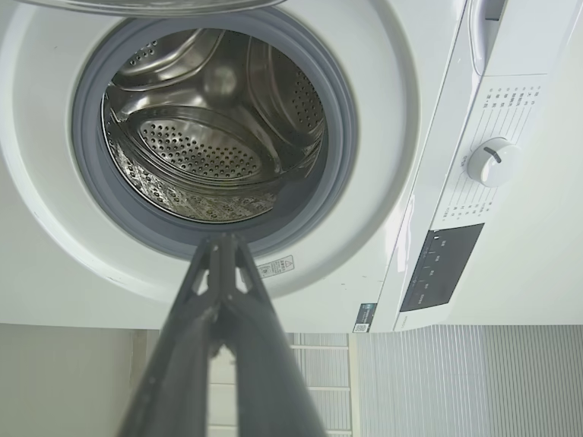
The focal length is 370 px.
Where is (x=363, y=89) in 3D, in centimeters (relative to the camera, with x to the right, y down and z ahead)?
(7.9, -14.5, 43.7)

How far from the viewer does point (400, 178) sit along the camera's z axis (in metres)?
0.49

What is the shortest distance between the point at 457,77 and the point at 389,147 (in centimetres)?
10.0

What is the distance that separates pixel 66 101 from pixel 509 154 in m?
0.54

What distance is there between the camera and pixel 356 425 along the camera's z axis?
2.08 meters

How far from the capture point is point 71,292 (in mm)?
529

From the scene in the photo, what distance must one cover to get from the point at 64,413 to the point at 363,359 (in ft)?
5.36

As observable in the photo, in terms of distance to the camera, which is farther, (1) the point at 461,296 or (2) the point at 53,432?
(2) the point at 53,432

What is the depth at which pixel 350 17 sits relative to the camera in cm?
39.6

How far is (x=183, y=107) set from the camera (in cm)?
79.5

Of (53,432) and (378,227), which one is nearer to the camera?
(378,227)

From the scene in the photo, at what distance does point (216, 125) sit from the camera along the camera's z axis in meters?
0.82

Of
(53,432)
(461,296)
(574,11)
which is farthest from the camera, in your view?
(53,432)

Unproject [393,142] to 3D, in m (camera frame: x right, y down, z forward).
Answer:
(0.119, -0.091, 0.472)

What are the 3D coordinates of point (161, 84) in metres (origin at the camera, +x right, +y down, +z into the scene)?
(-0.276, -0.286, 0.762)

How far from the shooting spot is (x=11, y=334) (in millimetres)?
746

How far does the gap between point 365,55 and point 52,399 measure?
113.1 cm

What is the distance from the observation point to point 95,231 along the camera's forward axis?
494 millimetres

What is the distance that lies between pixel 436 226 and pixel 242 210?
0.899 feet

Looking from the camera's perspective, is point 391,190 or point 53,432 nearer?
point 391,190

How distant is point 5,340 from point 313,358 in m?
1.78

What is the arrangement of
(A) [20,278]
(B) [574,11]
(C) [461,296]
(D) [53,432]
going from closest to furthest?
(B) [574,11] < (A) [20,278] < (C) [461,296] < (D) [53,432]

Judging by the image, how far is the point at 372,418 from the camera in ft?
6.89
